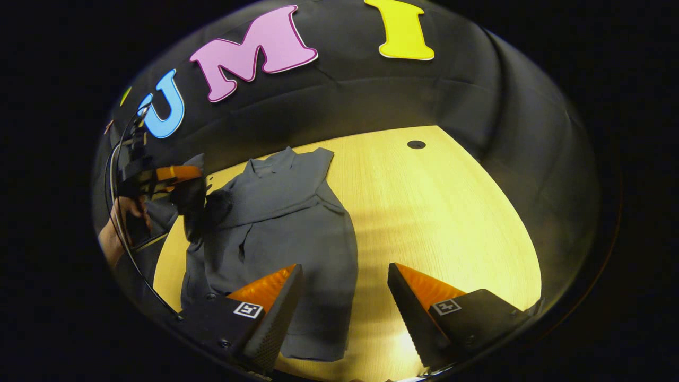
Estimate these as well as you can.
### In this picture, how far from the camera is the surface at column 242, row 223? A rough figure will do. Say it as you would aloud.
Thirty-five centimetres.

### From where this photo was taken, how far away is the surface at column 382, row 221? A rough figure will do. Say it as you would aloud.
Twenty-eight centimetres.

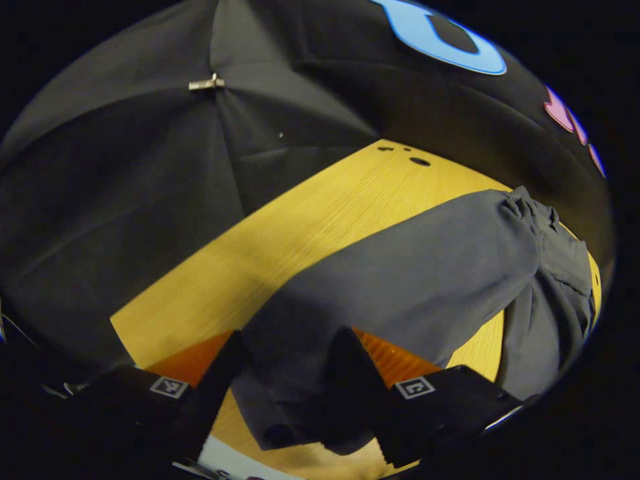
### In this picture, how far from the camera is the surface at column 244, row 107? A rough figure will do. Say it as you would aloud.
Forty-four centimetres.

### From where this photo was taken, how far away is the surface at column 146, row 189? A rough figure will do. Say it as you would aloud.
Thirty-seven centimetres.

